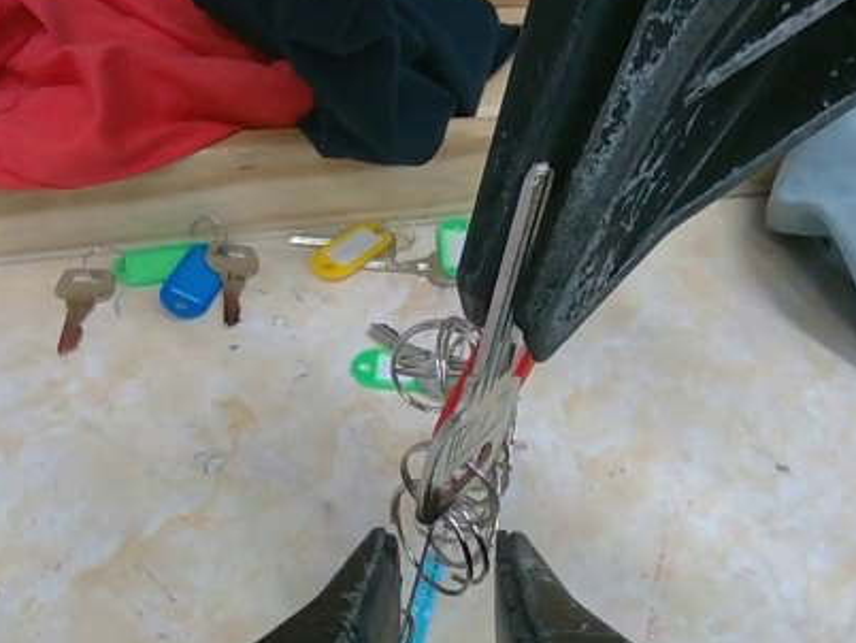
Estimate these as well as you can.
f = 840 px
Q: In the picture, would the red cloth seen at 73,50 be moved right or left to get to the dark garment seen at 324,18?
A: right
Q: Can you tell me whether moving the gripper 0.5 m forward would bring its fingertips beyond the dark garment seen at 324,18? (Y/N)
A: Y
